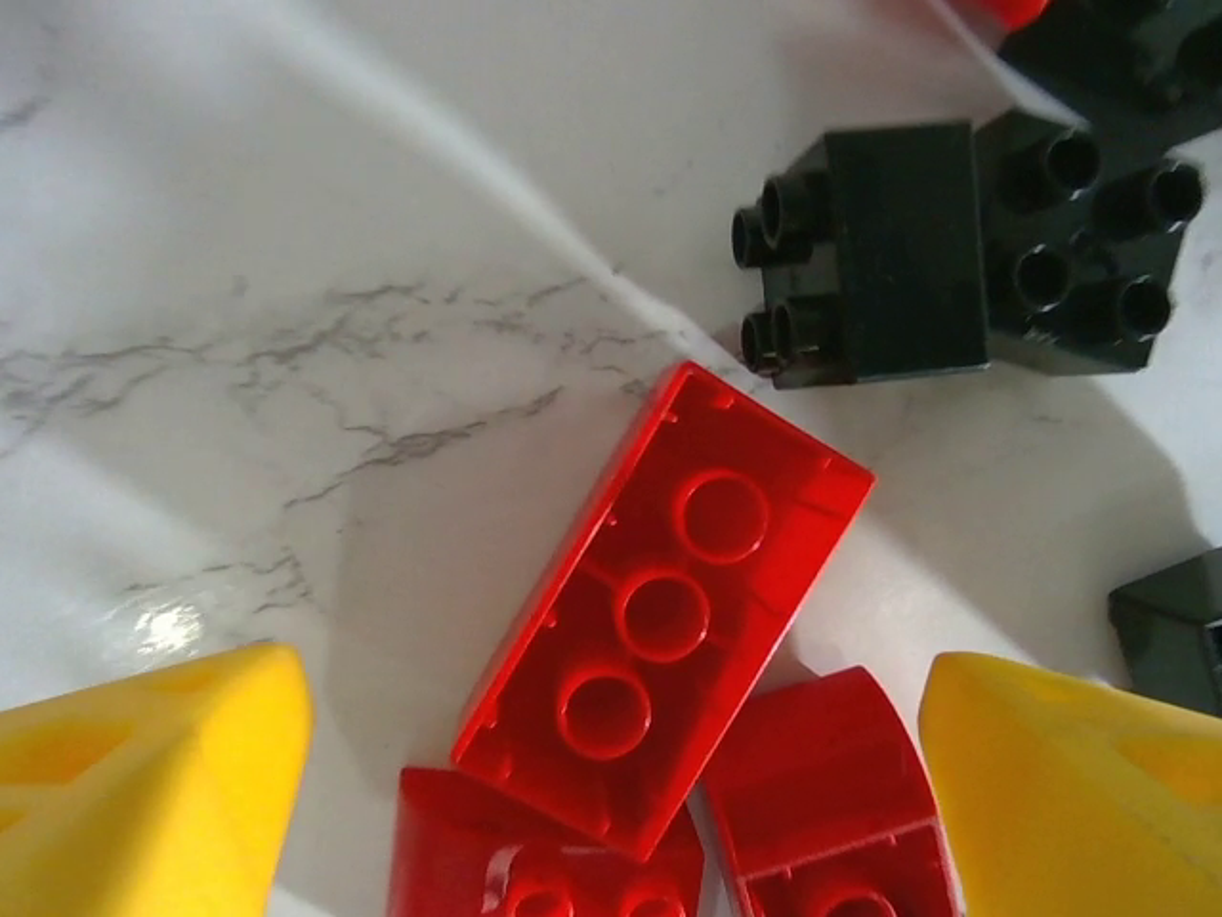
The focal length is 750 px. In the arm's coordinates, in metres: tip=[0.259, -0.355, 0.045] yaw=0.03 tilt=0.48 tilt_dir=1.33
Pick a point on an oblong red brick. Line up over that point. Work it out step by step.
Oblong red brick: at (661, 612)
Where the gripper would land: (607, 663)
Error right in the picture ≈ 0.008 m
Error up in the picture ≈ 0.008 m
Picture right, in the arm's axes = (cos(yaw), sin(yaw)) = (cos(0.03), sin(0.03)) = (1.000, 0.030)
Picture up, in the arm's axes = (-sin(yaw), cos(yaw)) = (-0.030, 1.000)
Move = error right × picture right + error up × picture up = 0.008 × (1.000, 0.030) + 0.008 × (-0.030, 1.000) = (0.008, 0.008) m
Target = tip + move = (0.259, -0.355) + (0.008, 0.008) = (0.267, -0.347) m
Distance to move = √(0.008² + 0.008²) = 0.011 m
Lined up already (within 0.02 m)? 0.011 < 0.02, so yes
